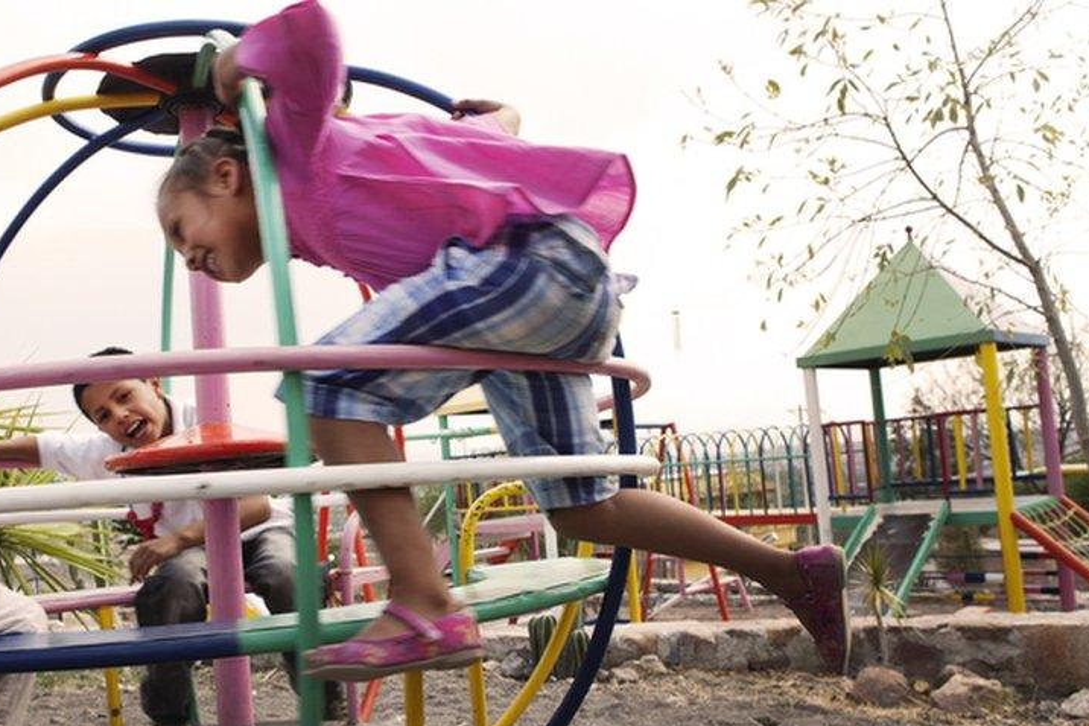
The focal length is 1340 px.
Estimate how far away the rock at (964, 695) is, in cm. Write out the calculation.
Edges: (930, 694), (1007, 694)
Physical size ≈ 26.2 cm
Size in the image = 1007 - 930 = 77 px
Distance from the camera = focal length * physical size / size in the image = 1340 * 26.2 / 77 = 455.9 cm
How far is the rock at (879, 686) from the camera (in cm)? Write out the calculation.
Edges: (849, 680), (910, 692)
Physical size ≈ 21.3 cm
Size in the image = sqrt((910 - 849)^2 + (692 - 680)^2) = 62 px
Distance from the camera = focal length * physical size / size in the image = 1340 * 21.3 / 62 = 460.4 cm
